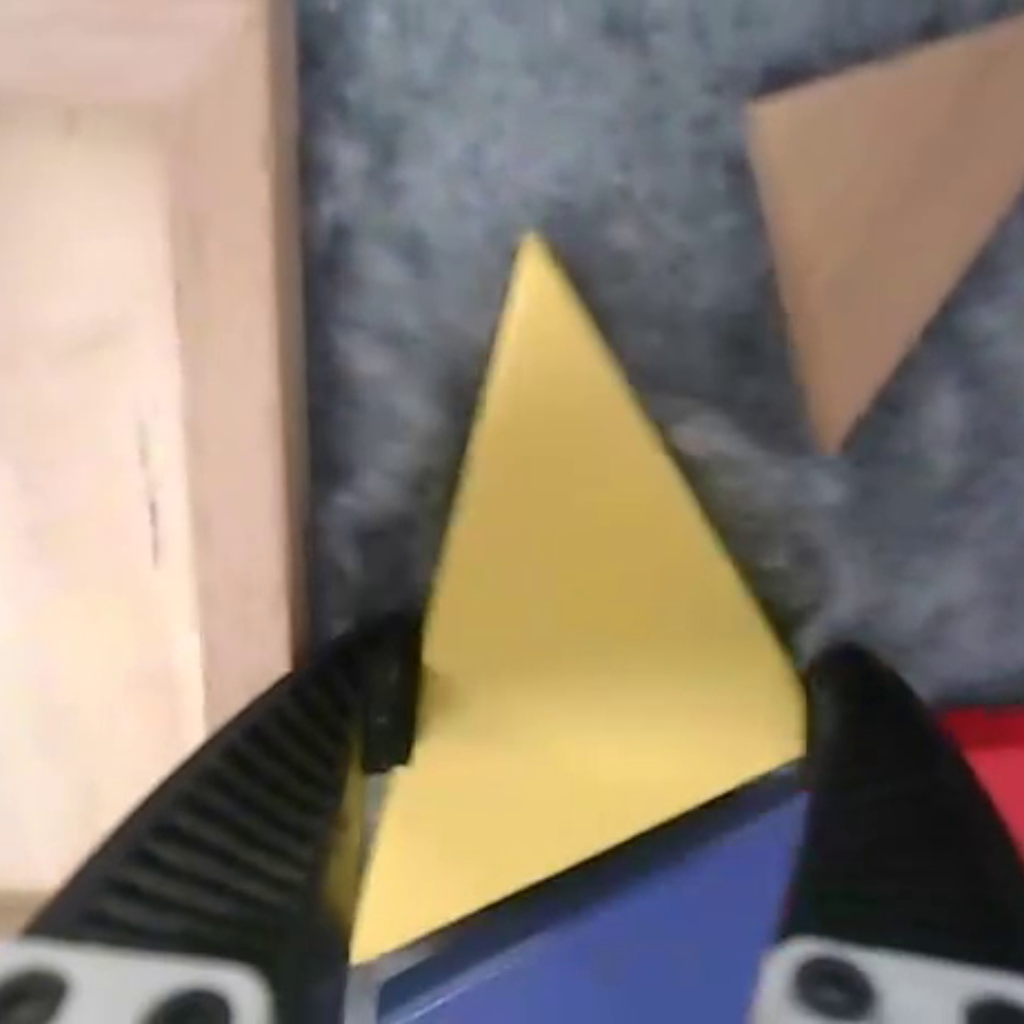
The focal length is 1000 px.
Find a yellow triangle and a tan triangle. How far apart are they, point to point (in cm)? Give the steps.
Yellow triangle: at (578, 600), depth ≈ 10.8 cm
Tan triangle: at (914, 167), depth ≈ 8.8 cm
Difference across the image ≈ 4.9 cm
Depth difference = 10.8 − 8.8 = 2.0 cm
Total distance = √(difference across the image² + depth difference²) = √(4.9² + 2.0²) = 5.3 cm
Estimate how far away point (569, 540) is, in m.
0.105
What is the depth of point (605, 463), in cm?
10.1
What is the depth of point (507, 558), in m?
0.106
